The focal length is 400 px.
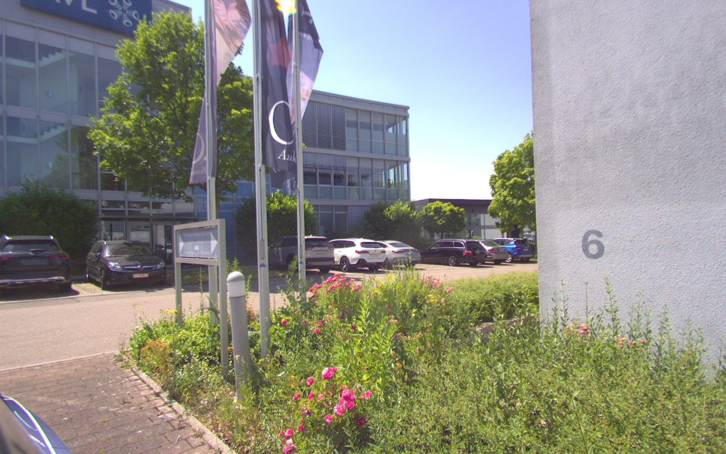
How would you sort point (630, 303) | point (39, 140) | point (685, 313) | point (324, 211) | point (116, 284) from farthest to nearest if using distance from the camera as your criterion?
point (324, 211)
point (39, 140)
point (116, 284)
point (630, 303)
point (685, 313)

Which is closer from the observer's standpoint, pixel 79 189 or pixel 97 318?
pixel 97 318

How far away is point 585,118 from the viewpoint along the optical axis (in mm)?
5679

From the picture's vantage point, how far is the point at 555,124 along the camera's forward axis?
19.7 ft

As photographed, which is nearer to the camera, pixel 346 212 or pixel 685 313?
pixel 685 313

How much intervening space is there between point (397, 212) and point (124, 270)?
18.2 meters

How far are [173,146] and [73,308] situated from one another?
8.39 metres

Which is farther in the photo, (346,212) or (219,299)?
(346,212)

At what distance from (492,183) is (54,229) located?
96.0 ft

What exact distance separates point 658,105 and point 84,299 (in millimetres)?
12838

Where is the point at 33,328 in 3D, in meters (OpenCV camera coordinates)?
(-6.00, 1.79, 7.27)

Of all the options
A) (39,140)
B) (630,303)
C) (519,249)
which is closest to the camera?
(630,303)

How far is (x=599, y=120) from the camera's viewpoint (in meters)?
5.53

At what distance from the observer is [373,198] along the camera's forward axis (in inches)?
1234

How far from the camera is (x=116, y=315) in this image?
8.53 meters

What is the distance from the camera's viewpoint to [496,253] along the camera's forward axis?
23384 mm

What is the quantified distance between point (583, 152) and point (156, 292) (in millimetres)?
11586

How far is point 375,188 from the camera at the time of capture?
31.5m

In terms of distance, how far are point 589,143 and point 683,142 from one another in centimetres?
105

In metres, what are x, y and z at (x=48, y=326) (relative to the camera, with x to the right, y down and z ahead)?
(-5.81, 1.80, 7.39)

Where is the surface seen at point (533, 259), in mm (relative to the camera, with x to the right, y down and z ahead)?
(11517, 2155, 27311)

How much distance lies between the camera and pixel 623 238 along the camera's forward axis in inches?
209

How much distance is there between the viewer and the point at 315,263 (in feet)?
54.4
